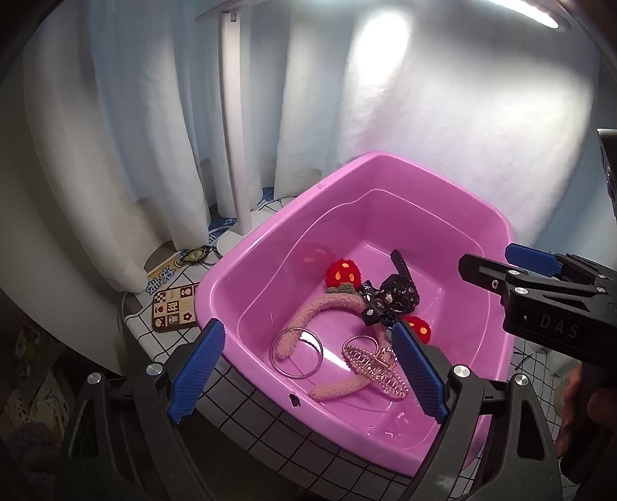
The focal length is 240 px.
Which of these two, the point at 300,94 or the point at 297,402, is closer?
the point at 297,402

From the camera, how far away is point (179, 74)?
0.831 ft

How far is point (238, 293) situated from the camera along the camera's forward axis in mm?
198

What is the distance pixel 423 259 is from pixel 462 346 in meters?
0.203

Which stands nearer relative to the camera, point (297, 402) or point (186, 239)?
point (297, 402)

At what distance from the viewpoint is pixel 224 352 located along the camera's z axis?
0.441 feet

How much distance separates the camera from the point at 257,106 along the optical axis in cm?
36.7

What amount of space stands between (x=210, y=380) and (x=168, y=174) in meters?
0.297

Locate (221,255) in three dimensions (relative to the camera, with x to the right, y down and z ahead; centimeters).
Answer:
(-15.4, -0.4, 39.9)

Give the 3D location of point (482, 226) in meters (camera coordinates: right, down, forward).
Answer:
(0.266, -0.048, 0.287)

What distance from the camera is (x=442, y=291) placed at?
15.07 inches

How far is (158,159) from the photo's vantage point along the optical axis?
0.854 feet

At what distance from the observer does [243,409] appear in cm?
25.4

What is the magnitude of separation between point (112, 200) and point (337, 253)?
0.383 m

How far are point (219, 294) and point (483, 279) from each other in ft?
0.603

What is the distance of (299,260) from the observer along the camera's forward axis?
0.277m

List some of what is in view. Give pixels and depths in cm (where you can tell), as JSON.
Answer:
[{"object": "keyring tag", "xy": [195, 256]}, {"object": "black-grid white cloth", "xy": [269, 435], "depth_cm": 23.6}, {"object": "white post", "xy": [235, 135], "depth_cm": 28.0}, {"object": "pink plastic tub", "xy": [269, 246], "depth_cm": 21.3}, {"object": "black watch", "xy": [401, 293], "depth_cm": 32.5}, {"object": "fuzzy pink headband", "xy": [308, 308], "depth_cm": 32.9}]
